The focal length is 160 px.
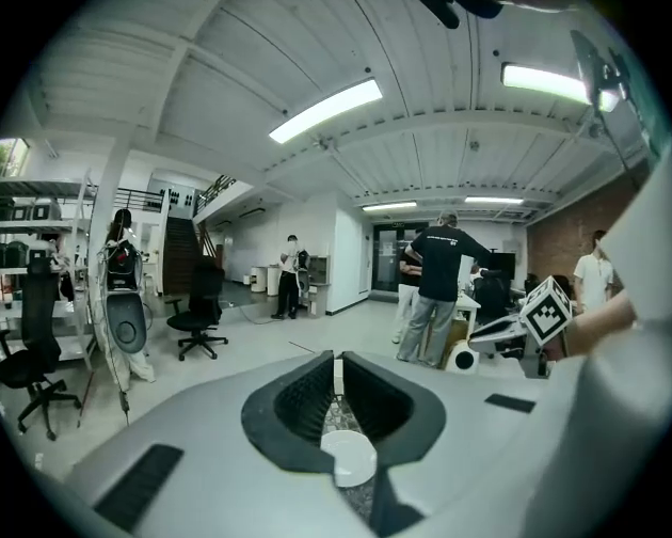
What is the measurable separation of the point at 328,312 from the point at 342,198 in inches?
106.78

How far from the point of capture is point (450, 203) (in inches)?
136.26

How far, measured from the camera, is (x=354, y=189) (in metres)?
3.524

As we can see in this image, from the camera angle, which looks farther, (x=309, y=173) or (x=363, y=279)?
(x=363, y=279)

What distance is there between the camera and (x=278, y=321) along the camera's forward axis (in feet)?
9.494

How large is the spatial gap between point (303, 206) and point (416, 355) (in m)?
3.936

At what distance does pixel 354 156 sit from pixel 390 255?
361.8 cm

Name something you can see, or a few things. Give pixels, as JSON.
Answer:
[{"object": "plate", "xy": [349, 458]}]

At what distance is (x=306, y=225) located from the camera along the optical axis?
3.871 metres

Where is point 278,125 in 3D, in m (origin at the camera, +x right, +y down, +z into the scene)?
(-0.585, -1.482, 1.286)

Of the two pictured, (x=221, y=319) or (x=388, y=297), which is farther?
(x=388, y=297)

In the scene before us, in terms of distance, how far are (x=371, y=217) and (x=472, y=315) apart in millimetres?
4375

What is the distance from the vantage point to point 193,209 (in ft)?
21.312

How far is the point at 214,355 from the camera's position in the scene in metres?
1.433

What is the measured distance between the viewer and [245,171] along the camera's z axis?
2.517m

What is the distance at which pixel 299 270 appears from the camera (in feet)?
10.183

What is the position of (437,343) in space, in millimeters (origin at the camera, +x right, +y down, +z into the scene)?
(1030, 748, 1383)
